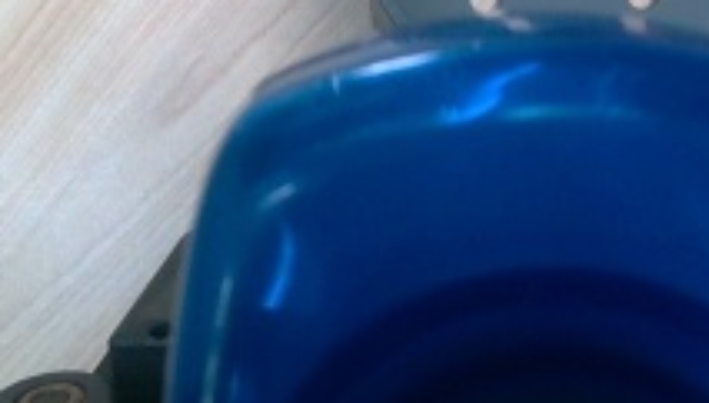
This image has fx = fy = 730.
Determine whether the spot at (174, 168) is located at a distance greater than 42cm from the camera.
No.
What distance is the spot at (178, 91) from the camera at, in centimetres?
About 19.9cm.
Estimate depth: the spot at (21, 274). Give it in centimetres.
About 19.8cm.
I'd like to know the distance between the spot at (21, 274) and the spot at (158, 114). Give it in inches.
About 2.3in.
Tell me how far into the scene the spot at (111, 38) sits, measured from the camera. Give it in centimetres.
About 20.1cm.
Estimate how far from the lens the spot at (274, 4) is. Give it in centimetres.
About 19.8cm.
